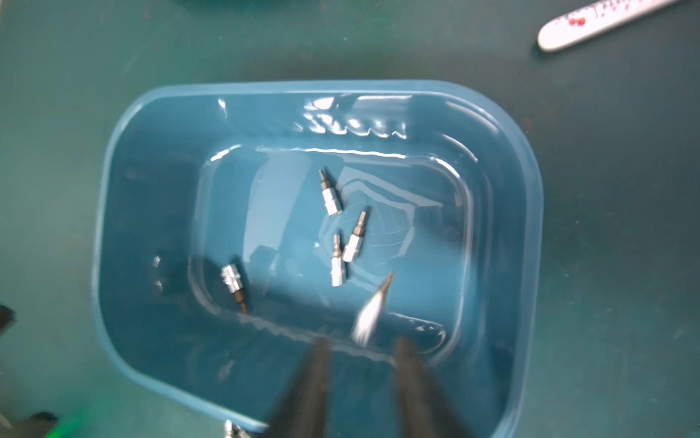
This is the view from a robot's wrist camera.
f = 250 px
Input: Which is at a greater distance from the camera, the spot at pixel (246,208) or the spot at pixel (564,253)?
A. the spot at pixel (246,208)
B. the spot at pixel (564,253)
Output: A
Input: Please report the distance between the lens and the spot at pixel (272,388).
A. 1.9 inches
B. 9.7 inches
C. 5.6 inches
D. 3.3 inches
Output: C
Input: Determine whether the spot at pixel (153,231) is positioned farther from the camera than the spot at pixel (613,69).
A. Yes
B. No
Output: A
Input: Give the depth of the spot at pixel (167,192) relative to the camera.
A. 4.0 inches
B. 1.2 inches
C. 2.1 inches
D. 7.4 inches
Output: D
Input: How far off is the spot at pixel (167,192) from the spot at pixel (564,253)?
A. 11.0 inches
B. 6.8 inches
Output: A
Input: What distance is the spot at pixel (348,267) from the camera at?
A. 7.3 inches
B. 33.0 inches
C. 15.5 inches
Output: A
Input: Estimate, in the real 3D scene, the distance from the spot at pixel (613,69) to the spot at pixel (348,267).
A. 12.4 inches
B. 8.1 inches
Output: B
